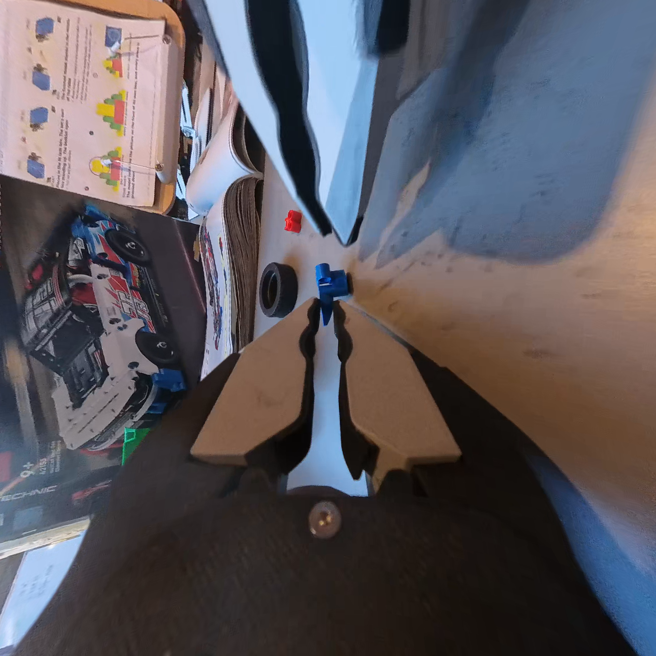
distance from the manual seen at (241, 248) to the box seen at (89, 337) is roughly 28.4 cm
Measured from the camera, the box seen at (89, 337) is 37.7 cm away.
The distance separating point (373, 18) and point (96, 141) is roughly 57.3 cm.
The camera sees the manual seen at (241, 248) at a depth of 26.4 cm.
In this photo, of point (74, 370) and point (500, 100), the more distant one is point (74, 370).
